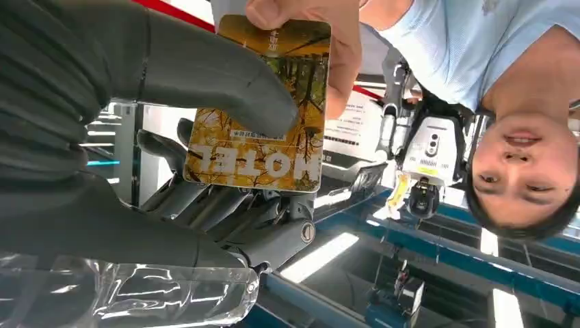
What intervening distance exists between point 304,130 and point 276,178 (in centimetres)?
2.2

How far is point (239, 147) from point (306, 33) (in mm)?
59

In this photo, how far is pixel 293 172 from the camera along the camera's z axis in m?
0.118

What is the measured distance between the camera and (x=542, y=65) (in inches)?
19.40

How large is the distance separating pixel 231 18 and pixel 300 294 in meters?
2.022

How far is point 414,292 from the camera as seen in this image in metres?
1.617

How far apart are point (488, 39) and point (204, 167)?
0.596m

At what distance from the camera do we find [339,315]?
5.897 feet

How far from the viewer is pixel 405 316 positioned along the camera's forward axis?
165.6 centimetres

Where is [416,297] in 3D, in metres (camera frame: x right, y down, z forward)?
(0.690, 0.723, 1.615)

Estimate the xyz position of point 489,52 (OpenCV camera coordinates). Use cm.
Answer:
(36.0, -20.5, 53.0)

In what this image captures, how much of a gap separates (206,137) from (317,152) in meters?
0.046

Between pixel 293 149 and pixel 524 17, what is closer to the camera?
pixel 293 149

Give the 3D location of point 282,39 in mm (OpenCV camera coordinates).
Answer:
(-3, -55, 129)

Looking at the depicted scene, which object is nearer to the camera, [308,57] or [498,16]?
[308,57]

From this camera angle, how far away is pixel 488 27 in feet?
1.660

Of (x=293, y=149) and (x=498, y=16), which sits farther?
(x=498, y=16)

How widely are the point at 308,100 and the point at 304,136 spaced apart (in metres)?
0.016

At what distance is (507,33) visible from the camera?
19.81 inches

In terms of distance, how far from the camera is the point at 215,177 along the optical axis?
118 millimetres

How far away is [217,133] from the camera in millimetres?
121
